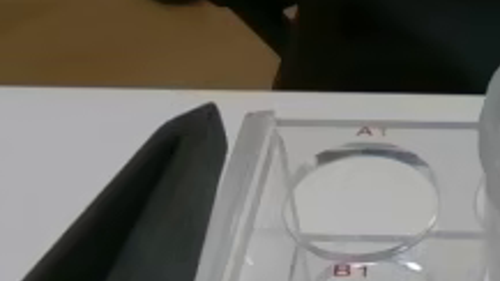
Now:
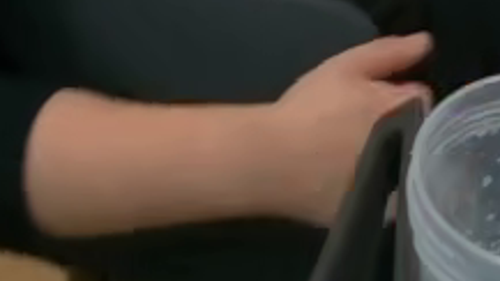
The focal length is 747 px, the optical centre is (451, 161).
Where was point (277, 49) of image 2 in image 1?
out of view
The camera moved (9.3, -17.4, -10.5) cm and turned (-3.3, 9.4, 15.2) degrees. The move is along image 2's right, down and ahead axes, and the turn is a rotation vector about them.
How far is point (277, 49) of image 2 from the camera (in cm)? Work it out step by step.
Same point in image 1: out of view, so can't triangulate
Estimated depth ~ 48.0 cm
